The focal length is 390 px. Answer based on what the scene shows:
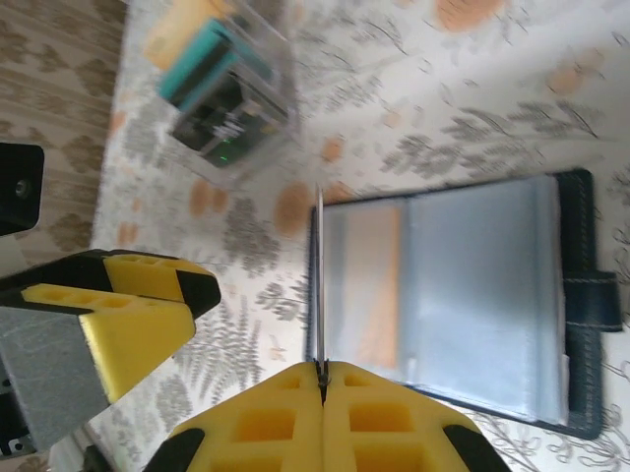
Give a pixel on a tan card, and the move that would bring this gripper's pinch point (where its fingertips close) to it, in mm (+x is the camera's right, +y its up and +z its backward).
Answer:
[379,285], offset (32, 9, -114)

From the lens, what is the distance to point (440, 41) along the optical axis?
211 millimetres

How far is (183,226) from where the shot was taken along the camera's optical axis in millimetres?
405

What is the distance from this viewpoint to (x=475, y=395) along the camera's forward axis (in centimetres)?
16.4

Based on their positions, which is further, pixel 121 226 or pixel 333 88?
pixel 121 226

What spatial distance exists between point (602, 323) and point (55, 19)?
840mm

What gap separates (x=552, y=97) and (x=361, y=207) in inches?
4.16

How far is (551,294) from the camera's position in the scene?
0.145 metres

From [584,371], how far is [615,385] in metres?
0.010

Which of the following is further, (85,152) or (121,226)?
(85,152)

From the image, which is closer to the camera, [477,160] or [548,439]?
[548,439]

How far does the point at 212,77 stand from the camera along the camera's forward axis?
0.283m

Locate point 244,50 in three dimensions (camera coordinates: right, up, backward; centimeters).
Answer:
(-5.2, 13.2, -27.2)

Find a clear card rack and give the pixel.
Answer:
(226,108)

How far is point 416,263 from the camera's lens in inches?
7.59

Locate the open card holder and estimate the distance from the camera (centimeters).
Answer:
[482,295], 16.5 centimeters

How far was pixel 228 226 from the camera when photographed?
0.341m

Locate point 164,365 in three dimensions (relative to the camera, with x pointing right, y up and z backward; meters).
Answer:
(-0.159, -0.135, -0.397)

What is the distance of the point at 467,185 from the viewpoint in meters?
0.187

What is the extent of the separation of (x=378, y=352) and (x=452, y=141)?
0.385 ft
